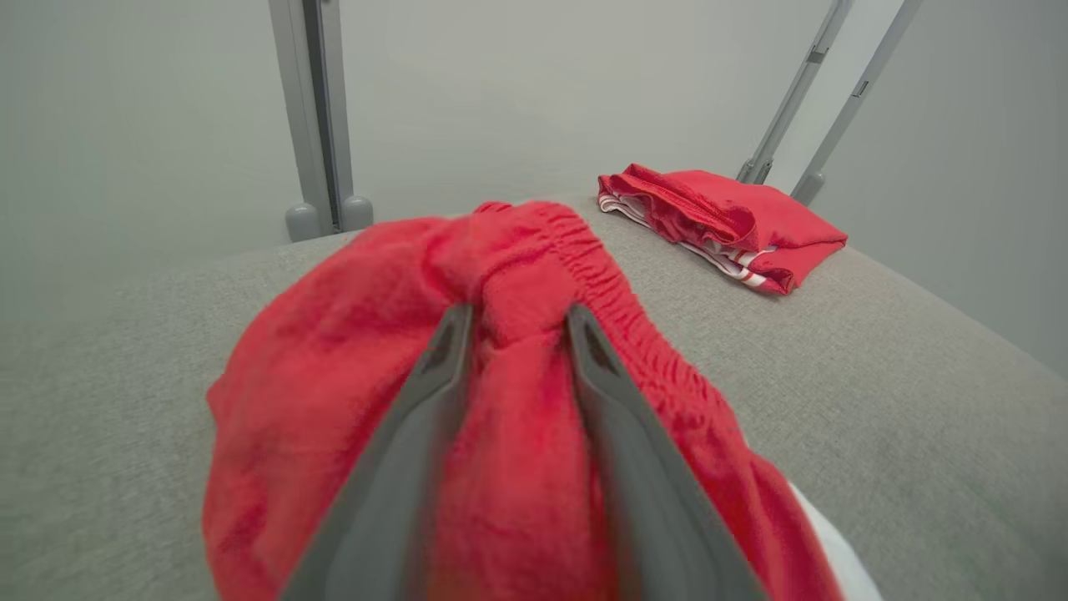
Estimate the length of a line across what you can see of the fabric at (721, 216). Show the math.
Real span ≈ 18.6 cm
Edges: (628, 168), (815, 265)
Span in the image = √((815 − 628)² + (265 − 168)²) = 211 px
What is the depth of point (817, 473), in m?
0.196
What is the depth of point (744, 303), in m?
0.297
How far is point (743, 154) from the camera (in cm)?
99.7
